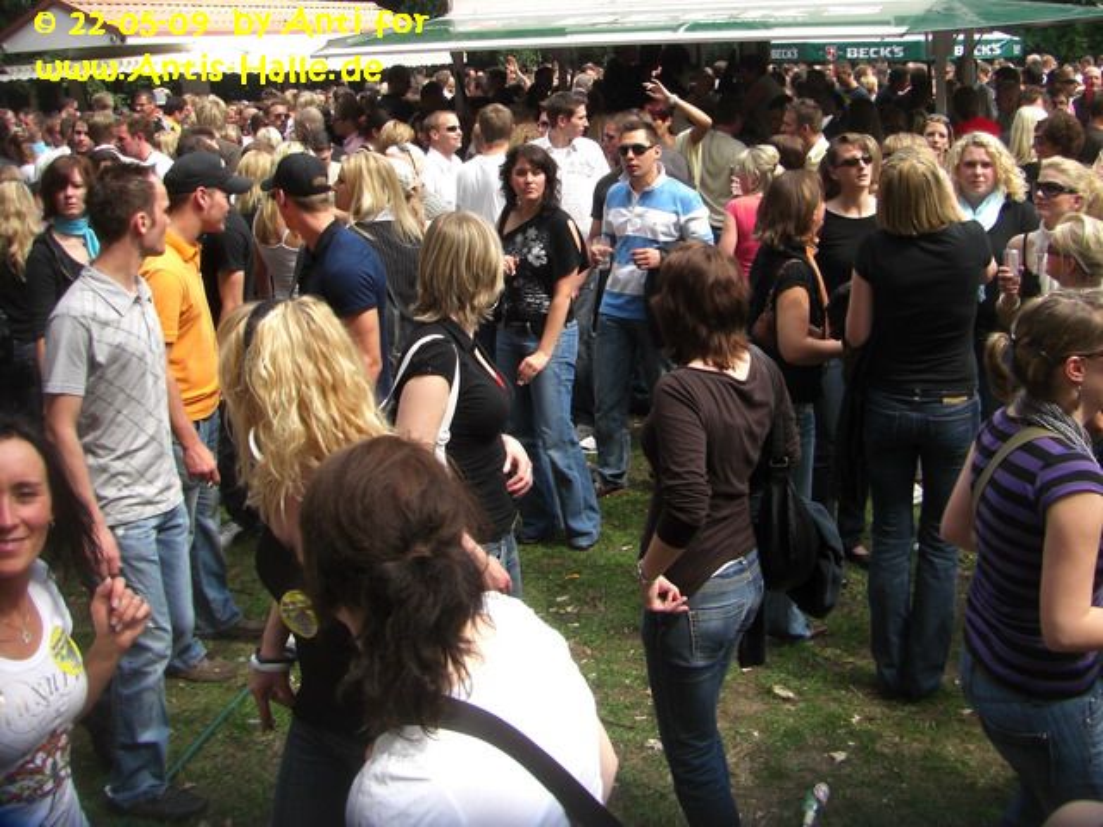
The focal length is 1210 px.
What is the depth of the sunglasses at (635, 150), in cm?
545.0
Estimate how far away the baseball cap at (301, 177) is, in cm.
420.0
